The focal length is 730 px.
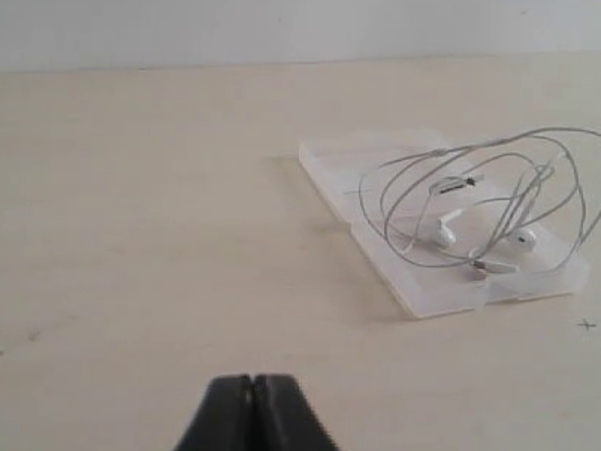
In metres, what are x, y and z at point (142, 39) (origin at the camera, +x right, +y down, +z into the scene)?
(-0.139, -0.164, 0.642)

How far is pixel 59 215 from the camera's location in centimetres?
45.5

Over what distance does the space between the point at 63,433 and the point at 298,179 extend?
0.851 feet

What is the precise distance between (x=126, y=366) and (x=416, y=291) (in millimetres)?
171

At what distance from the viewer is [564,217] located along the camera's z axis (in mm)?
515

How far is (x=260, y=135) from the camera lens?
0.574 metres

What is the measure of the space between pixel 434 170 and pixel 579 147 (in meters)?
0.136

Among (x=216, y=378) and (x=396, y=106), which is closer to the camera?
(x=216, y=378)

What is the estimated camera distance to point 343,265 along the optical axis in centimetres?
44.5

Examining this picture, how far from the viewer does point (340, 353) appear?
0.382 m

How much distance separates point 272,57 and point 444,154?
0.206m

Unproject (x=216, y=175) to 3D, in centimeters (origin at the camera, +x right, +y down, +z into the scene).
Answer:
(-6.0, -3.5, 51.6)

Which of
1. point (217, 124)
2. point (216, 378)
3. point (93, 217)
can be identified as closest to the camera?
point (216, 378)

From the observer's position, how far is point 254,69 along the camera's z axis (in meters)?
0.681

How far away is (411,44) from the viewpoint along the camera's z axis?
28.63 inches

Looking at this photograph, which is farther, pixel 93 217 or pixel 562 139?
pixel 562 139

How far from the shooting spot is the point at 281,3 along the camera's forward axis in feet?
2.172
